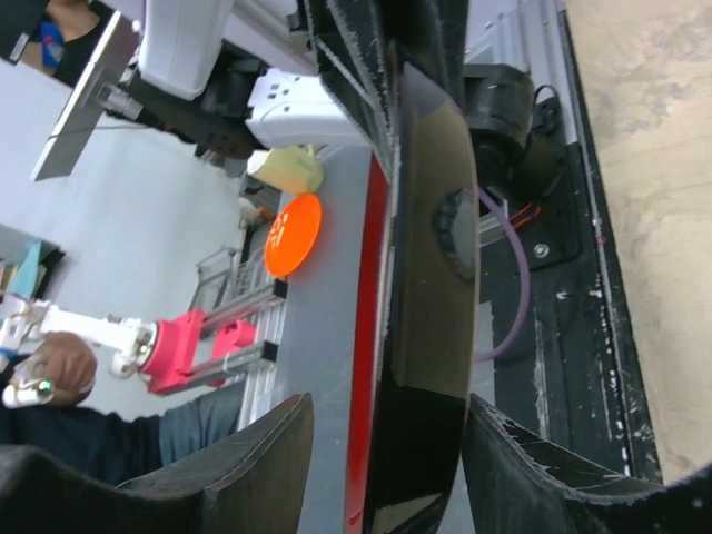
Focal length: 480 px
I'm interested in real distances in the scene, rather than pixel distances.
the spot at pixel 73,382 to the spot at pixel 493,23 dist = 1.024 m
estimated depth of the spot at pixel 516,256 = 0.467 m
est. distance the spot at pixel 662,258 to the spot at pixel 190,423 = 1.037 m
